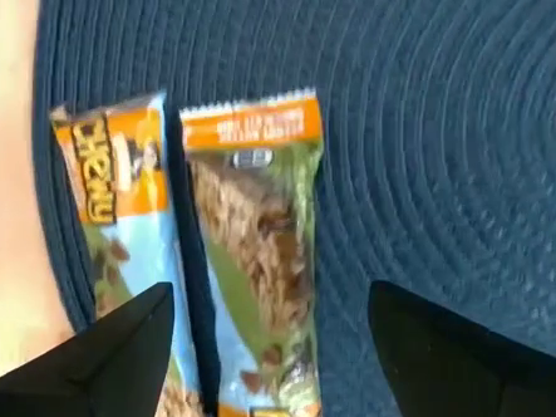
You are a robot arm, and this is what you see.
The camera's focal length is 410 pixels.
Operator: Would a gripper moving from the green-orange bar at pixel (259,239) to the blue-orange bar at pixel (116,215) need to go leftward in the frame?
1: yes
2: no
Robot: 1
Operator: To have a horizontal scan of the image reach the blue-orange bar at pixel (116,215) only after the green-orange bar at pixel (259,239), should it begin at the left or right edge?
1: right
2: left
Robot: 1
